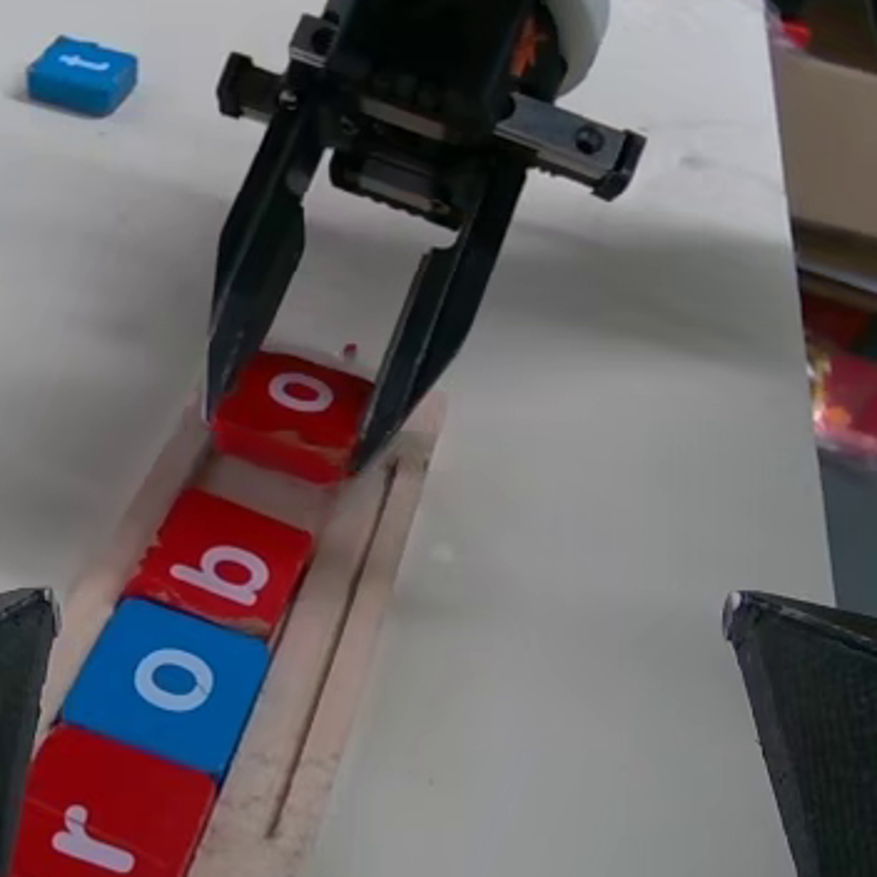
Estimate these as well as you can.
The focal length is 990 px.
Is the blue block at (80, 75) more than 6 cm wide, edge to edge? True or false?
False
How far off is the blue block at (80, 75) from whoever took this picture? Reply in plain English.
33 cm, roughly.
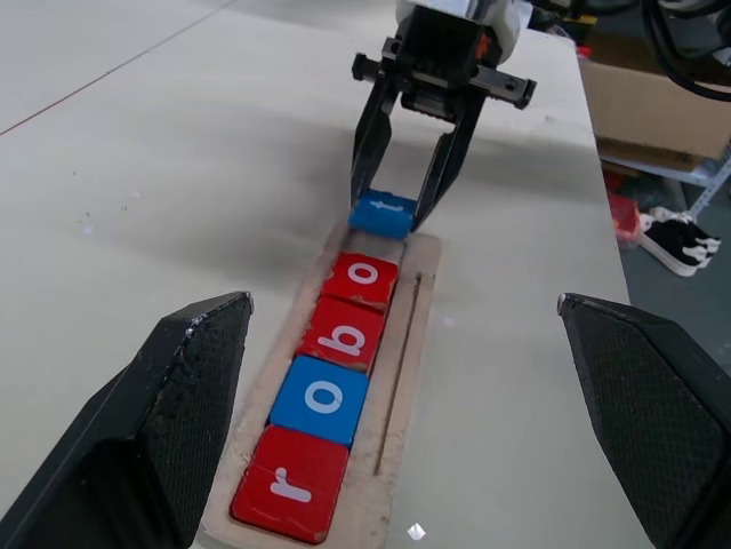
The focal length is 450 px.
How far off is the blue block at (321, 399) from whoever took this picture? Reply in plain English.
17 cm, roughly.
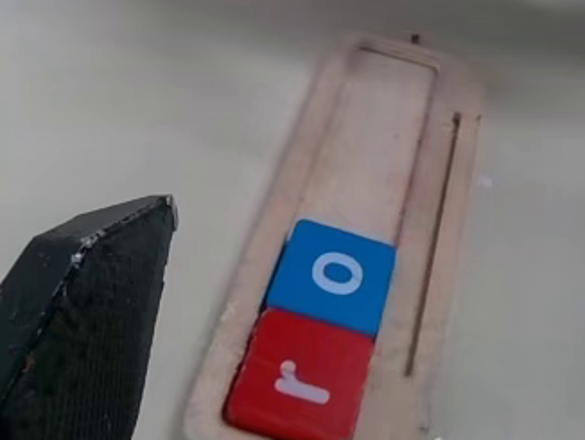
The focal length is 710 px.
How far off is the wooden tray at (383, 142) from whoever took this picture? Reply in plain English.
24 cm, roughly.
